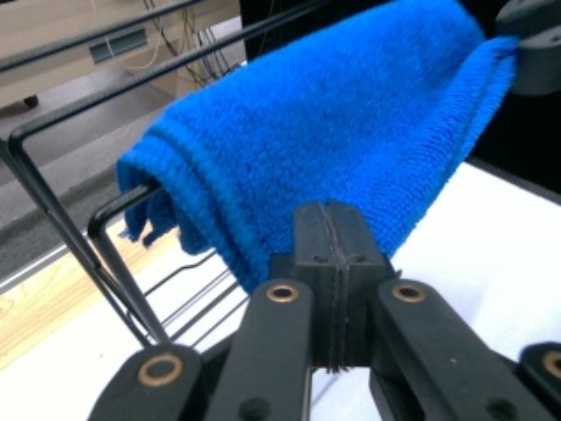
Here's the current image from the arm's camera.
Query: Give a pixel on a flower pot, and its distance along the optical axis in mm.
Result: I can't spot any flower pot.
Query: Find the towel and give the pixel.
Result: <325, 149>
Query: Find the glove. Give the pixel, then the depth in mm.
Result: This photo doesn't show any glove.
